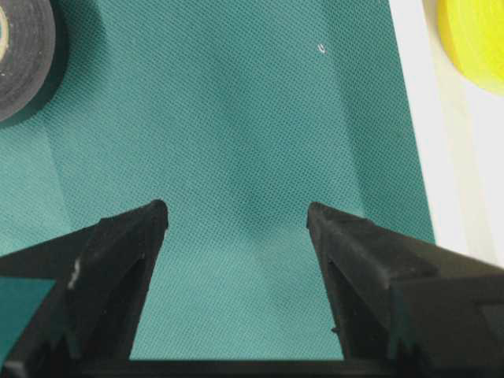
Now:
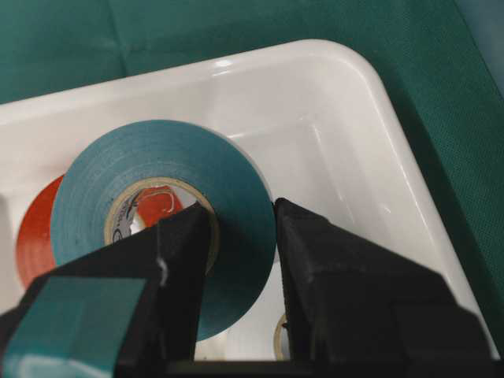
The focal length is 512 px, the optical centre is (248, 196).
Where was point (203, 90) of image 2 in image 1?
out of view
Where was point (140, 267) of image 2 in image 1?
on the gripper
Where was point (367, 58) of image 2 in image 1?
out of view
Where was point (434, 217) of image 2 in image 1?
out of view
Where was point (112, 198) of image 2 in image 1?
out of view
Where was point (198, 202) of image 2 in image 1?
moved
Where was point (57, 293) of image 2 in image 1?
on the gripper
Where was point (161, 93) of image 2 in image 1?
out of view
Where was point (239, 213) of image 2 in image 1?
out of view
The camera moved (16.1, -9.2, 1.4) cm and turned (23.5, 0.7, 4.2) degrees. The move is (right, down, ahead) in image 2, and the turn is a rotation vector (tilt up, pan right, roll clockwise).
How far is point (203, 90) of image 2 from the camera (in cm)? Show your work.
Same point in image 1: out of view, so can't triangulate
Depth ≈ 23.9 cm
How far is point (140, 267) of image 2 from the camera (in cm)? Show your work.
Same point in image 1: it moves with the camera, so can't triangulate
Depth ≈ 9.4 cm
